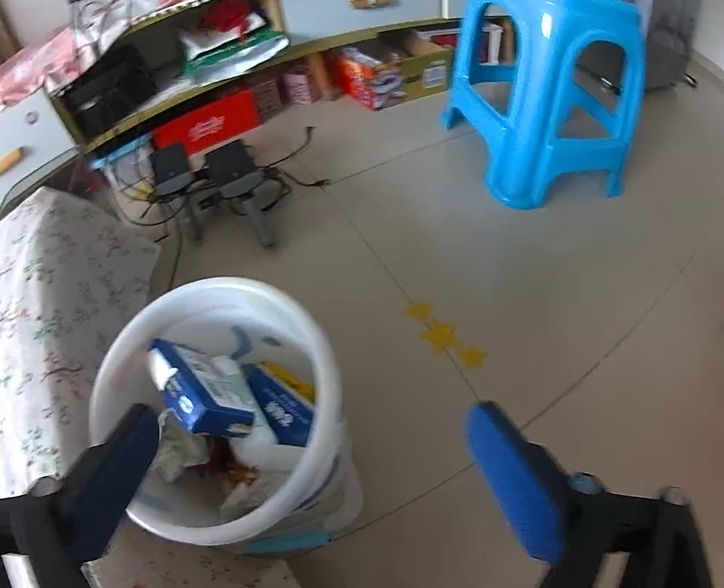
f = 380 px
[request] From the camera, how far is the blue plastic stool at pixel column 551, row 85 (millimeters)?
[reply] 516
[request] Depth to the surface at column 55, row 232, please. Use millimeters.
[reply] 326
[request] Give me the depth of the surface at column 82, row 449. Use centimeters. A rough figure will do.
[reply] 19
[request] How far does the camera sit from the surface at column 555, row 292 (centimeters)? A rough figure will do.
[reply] 60
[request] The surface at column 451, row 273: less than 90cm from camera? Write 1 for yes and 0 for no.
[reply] 1
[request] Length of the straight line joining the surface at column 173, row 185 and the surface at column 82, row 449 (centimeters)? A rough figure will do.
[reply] 60
